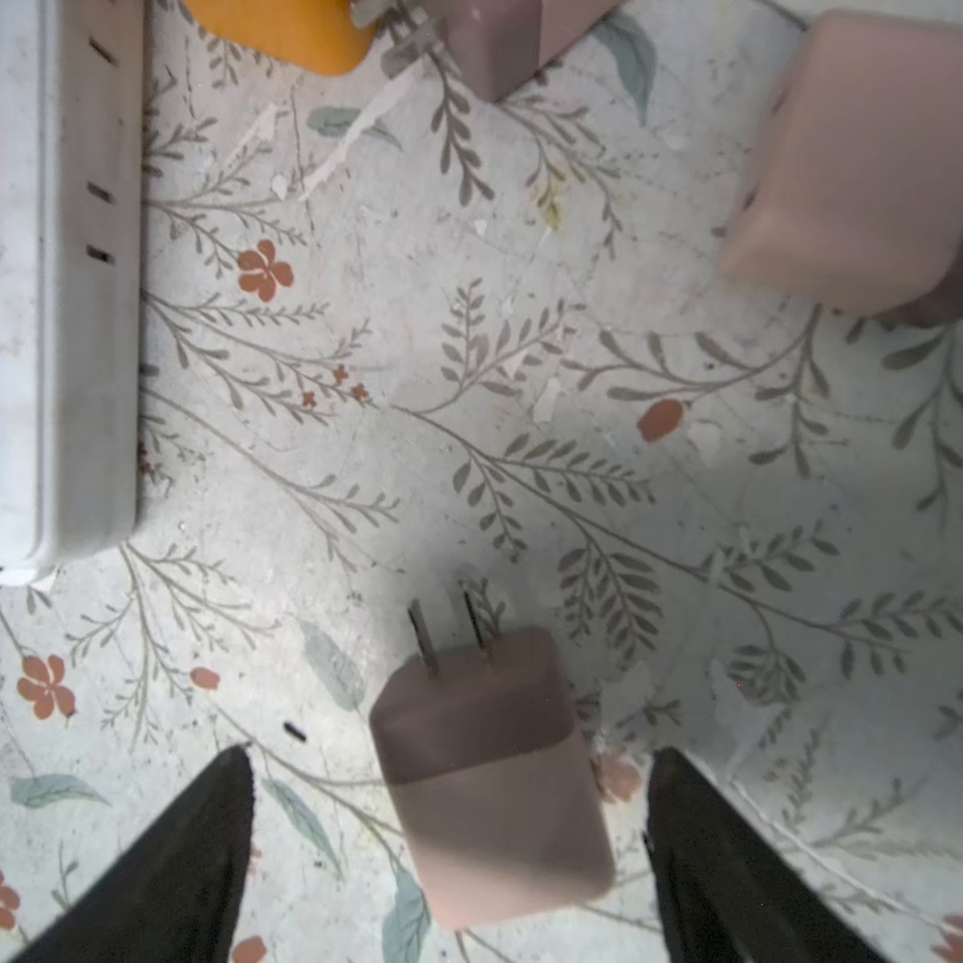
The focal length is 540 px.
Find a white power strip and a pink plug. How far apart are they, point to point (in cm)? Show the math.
White power strip: pixel (76, 334), depth ~ 12.0 cm
Pink plug: pixel (492, 783), depth ~ 10.9 cm
Difference across the image ~ 12.6 cm
Depth difference = 12.0 - 10.9 = 1.1 cm
Straight-line distance = sqrt(difference across the image**2 + depth difference**2) = sqrt(12.6**2 + 1.1**2) = 12.6 cm
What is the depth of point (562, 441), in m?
0.129
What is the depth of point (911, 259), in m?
0.093
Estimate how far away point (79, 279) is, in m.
0.120
